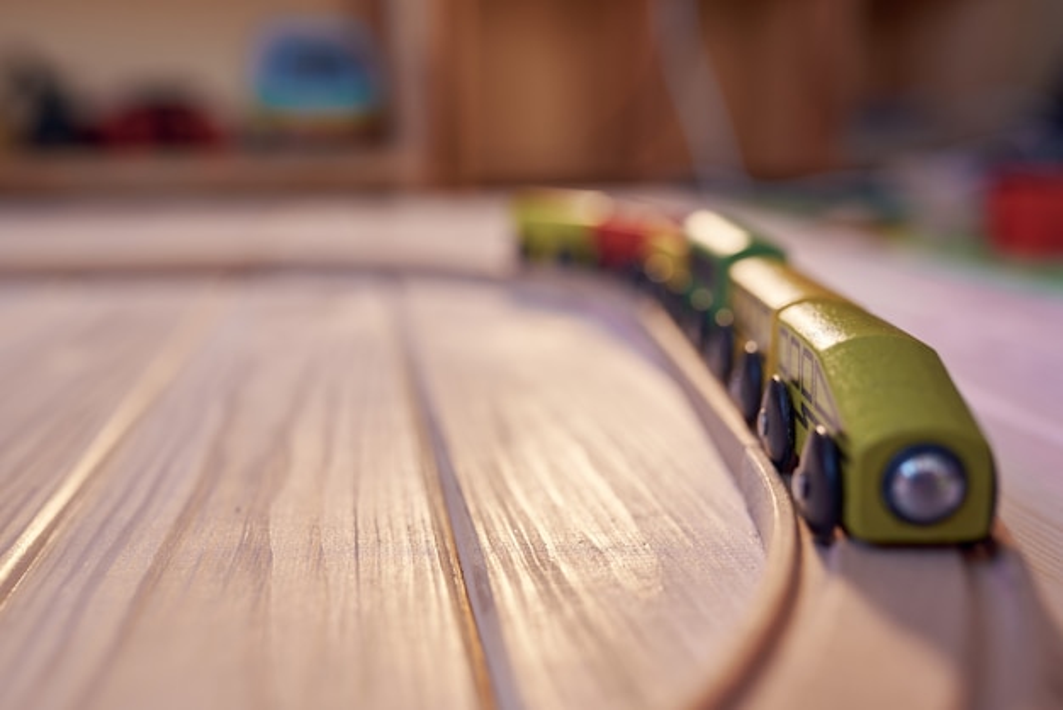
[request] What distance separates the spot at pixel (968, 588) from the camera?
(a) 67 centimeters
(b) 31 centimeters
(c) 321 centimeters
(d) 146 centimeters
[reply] (b)
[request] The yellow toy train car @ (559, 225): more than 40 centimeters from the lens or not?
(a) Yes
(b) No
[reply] (a)
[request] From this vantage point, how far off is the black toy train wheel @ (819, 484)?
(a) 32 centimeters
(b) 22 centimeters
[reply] (a)
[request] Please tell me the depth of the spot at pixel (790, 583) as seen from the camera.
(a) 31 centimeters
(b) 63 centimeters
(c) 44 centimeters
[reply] (a)
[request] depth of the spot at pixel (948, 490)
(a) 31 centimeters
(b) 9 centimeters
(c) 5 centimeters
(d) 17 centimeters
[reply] (a)
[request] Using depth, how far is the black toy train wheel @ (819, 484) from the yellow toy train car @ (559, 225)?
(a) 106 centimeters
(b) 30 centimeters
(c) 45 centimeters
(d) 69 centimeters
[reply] (c)
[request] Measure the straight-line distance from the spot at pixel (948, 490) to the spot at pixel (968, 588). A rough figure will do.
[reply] 2 centimeters
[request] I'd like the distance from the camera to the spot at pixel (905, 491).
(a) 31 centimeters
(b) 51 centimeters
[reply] (a)
